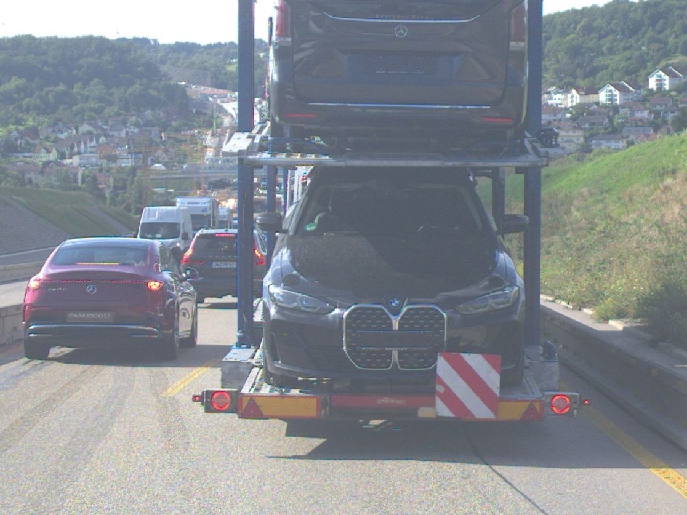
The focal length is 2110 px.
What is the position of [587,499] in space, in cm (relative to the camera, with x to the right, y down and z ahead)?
(141, 139, 1215)

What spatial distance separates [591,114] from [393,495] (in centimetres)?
350

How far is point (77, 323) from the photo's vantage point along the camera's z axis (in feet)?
78.5

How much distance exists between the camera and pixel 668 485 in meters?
12.6

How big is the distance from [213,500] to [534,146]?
163 inches

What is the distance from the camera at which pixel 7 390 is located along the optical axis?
20011mm

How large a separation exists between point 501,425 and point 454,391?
670mm

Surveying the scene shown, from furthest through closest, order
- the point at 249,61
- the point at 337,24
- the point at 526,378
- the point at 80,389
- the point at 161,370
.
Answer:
the point at 161,370 → the point at 80,389 → the point at 249,61 → the point at 337,24 → the point at 526,378

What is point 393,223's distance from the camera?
48.0 feet

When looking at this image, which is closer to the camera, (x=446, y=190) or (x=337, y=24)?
(x=337, y=24)

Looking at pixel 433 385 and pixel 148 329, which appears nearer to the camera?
pixel 433 385

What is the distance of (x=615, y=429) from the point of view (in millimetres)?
16382

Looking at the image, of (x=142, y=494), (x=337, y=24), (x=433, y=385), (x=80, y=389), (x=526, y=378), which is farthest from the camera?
(x=80, y=389)

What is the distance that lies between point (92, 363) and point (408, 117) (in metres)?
10.6

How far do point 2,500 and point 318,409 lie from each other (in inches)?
107

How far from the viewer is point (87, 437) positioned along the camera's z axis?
15.7m

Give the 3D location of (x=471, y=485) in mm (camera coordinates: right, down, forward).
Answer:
(781, 1384, 12860)

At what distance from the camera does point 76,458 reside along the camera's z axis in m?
14.3

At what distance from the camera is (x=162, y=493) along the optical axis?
1222cm

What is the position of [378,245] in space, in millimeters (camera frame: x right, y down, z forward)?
(248, -87, 14878)

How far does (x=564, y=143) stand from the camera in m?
14.9

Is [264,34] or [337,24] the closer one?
[337,24]

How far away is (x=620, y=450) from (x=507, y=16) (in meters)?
3.11
